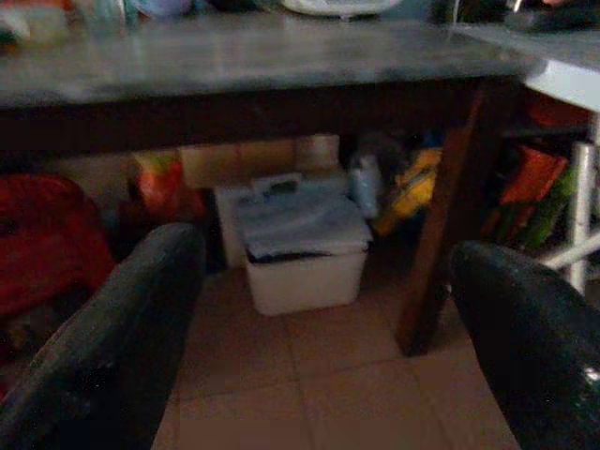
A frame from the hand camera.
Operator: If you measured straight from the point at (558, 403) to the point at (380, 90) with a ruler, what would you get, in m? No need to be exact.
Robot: ~0.48 m
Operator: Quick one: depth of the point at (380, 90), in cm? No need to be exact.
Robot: That's 49 cm.
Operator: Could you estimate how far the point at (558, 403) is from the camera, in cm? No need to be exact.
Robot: The camera is 6 cm from the point at (558, 403).
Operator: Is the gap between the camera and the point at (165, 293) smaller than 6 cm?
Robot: nope
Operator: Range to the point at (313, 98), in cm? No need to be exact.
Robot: About 48 cm.
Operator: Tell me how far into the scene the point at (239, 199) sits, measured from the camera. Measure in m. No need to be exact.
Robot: The camera is 1.06 m from the point at (239, 199).
